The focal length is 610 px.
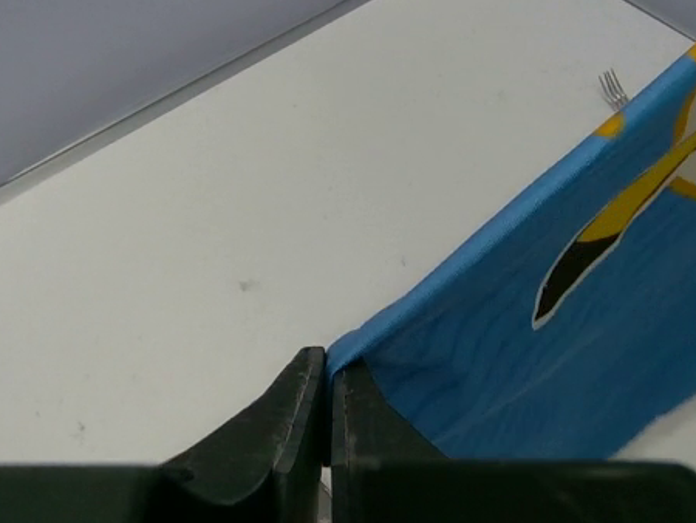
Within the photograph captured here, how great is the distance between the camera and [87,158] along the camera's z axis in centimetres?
68.8

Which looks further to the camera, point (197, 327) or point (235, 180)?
point (235, 180)

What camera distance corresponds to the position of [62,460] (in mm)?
503

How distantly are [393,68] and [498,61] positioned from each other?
127mm

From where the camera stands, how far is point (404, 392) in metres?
0.15

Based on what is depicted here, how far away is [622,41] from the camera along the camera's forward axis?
745 mm

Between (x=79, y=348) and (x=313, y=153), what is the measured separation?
31.2 centimetres

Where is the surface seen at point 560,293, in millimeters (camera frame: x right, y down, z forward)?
(64, 10, 180)

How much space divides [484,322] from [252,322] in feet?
1.39

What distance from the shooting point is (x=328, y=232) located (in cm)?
61.3

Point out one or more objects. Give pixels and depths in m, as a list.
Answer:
- fork (611, 84): 0.700 m

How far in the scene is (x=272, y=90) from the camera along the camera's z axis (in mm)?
730

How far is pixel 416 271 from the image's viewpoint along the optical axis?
1.914ft

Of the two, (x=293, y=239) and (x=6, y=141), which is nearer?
(x=293, y=239)

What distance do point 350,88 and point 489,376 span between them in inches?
23.49

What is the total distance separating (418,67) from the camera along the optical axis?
738 mm

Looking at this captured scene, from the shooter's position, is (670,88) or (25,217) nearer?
(670,88)

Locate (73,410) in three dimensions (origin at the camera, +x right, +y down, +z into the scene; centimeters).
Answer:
(-24.2, 13.2, 52.6)
